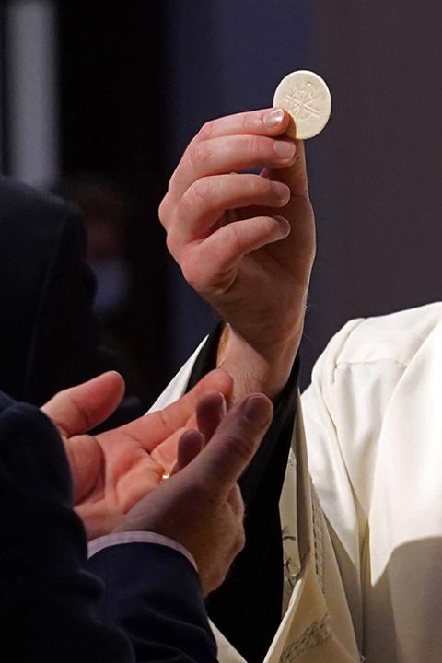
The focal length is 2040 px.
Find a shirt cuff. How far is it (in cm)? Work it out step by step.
Pixel: (137, 540)
Edges: (89, 541), (192, 555)
Size in pixels = sqrt((192 - 89)**2 + (555 - 541)**2) = 104 px
Real size ~ 5.6 cm
Distance from the camera = focal length * real size / size in pixels = 2040 * 5.6 / 104 = 109.8 cm
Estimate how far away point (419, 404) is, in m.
1.624
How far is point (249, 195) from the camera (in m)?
1.260
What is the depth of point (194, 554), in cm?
113.9
